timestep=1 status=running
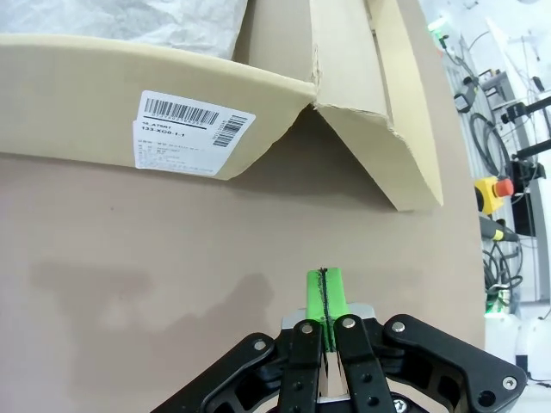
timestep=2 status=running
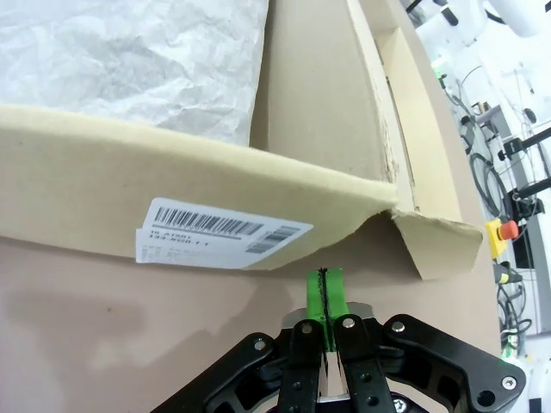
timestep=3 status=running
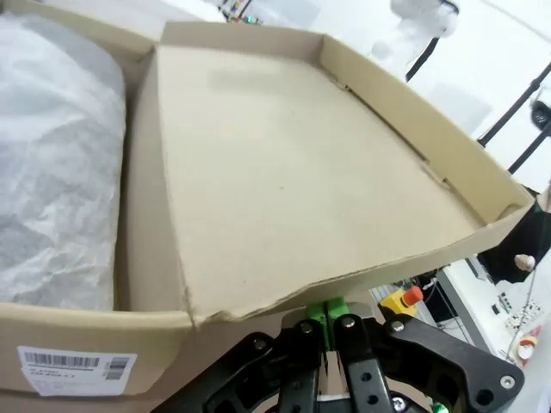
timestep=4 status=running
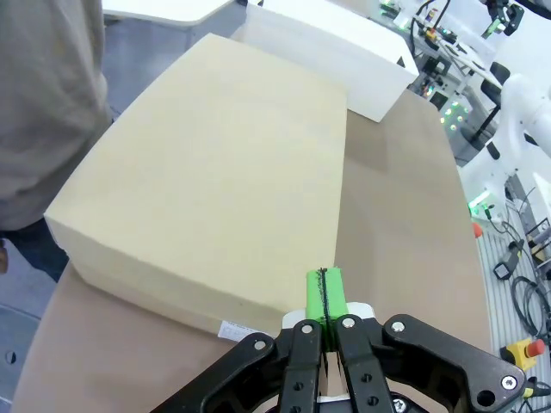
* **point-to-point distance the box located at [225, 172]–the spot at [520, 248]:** 88.4 cm
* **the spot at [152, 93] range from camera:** 26.6 cm
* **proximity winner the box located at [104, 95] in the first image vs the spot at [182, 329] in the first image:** the box located at [104, 95] in the first image
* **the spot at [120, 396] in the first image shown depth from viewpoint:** 15.5 cm
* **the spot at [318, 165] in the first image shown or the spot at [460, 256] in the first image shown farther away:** the spot at [460, 256] in the first image shown
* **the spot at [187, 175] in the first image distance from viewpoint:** 20.3 cm
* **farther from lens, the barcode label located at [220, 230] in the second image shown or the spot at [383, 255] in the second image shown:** the spot at [383, 255] in the second image shown
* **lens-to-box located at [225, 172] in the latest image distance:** 24.2 cm
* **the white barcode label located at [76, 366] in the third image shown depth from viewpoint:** 9.8 cm
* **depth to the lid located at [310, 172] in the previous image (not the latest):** 20.4 cm
